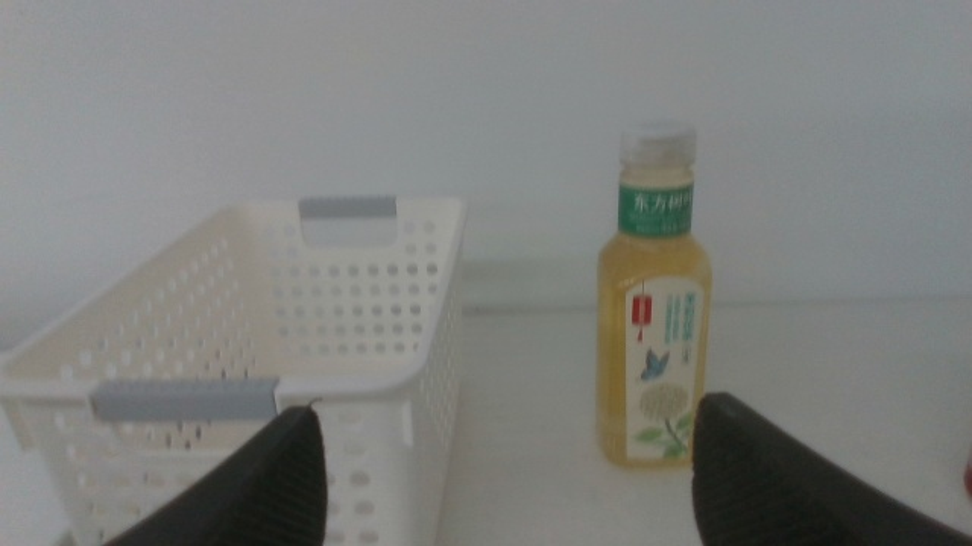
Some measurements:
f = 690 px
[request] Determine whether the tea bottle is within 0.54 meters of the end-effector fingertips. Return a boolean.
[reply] True
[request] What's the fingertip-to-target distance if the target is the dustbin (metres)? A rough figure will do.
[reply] 0.45 meters.
